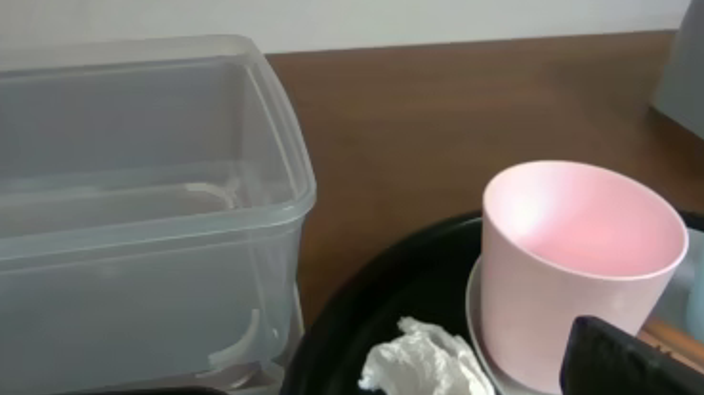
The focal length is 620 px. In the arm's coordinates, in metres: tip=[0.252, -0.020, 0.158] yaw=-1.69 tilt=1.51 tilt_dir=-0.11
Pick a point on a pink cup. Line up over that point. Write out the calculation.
Pink cup: at (582, 231)
Spot straight below the gripper: below the picture
Offset right in the picture ≈ 0.146 m
Offset up in the picture ≈ 0.162 m
Picture right, in the arm's axes = (cos(yaw), sin(yaw)) = (cos(-1.69), sin(-1.69)) = (-0.119, -0.993)
Picture up, in the arm's axes = (-sin(yaw), cos(yaw)) = (0.993, -0.119)
Move = offset right × picture right + offset up × picture up = 0.146 × (-0.119, -0.993) + 0.162 × (0.993, -0.119) = (0.143, -0.164) m
New position = tip + move = (0.252, -0.020) + (0.143, -0.164) = (0.395, -0.184) m
Length of the move = √(0.143² + (-0.164)²) = 0.218 m
Lined up before moving (within 0.02 m)? 0.218 ≥ 0.02, so no
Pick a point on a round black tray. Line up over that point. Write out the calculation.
Round black tray: at (409, 285)
Spot straight below the gripper: below the picture
Offset right in the picture ≈ 0.075 m
Offset up in the picture ≈ 0.188 m
Picture right, in the arm's axes = (cos(yaw), sin(yaw)) = (cos(-1.69), sin(-1.69)) = (-0.119, -0.993)
Picture up, in the arm's axes = (-sin(yaw), cos(yaw)) = (0.993, -0.119)
Move = offset right × picture right + offset up × picture up = 0.075 × (-0.119, -0.993) + 0.188 × (0.993, -0.119) = (0.178, -0.097) m
New position = tip + move = (0.252, -0.020) + (0.178, -0.097) = (0.430, -0.117) m
Length of the move = √(0.178² + (-0.097)²) = 0.203 m
Lined up before moving (within 0.02 m)? 0.203 ≥ 0.02, so no
